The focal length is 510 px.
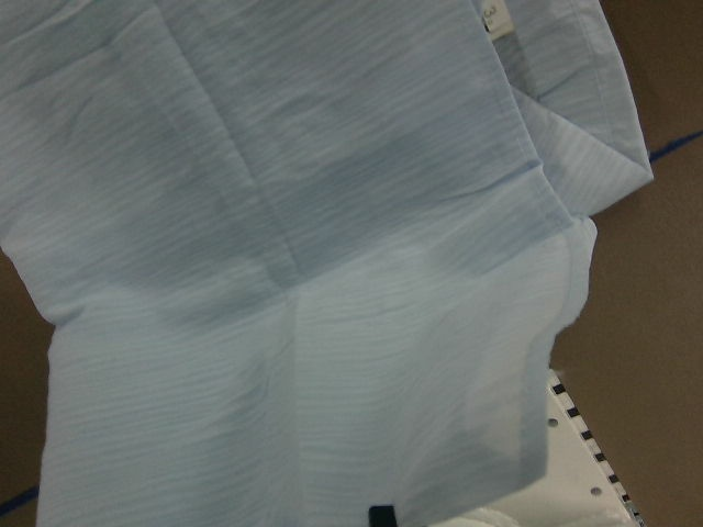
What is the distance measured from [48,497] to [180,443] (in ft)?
0.211

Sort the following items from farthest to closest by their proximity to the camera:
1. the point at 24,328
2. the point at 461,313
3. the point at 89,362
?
the point at 24,328
the point at 89,362
the point at 461,313

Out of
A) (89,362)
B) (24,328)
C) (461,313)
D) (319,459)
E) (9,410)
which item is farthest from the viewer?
(9,410)

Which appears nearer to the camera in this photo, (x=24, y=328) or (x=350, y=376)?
(x=350, y=376)

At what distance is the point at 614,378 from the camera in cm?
31.4

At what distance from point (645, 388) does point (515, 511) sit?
0.117 metres

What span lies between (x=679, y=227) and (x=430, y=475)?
210 mm

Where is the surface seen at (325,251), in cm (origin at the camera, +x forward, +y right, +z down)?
(31.3, -1.7, -0.6)

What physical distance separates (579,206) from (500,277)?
60 millimetres

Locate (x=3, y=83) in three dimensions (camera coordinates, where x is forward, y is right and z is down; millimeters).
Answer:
(308, -213, -109)

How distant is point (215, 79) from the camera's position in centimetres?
29.0

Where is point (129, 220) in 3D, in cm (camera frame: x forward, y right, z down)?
(32.2, -14.2, -2.7)

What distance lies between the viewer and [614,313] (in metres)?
0.301

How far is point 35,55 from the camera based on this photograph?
0.985ft

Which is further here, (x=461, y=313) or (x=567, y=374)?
(x=567, y=374)

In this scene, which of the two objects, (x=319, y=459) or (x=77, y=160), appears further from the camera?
(x=77, y=160)

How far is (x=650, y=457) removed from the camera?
32.7cm

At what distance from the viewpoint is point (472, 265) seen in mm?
285

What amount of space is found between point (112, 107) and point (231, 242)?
0.345 ft

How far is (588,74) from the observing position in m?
0.264

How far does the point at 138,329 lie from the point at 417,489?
22.3cm

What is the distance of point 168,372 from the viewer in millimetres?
306

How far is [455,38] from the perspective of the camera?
266 mm
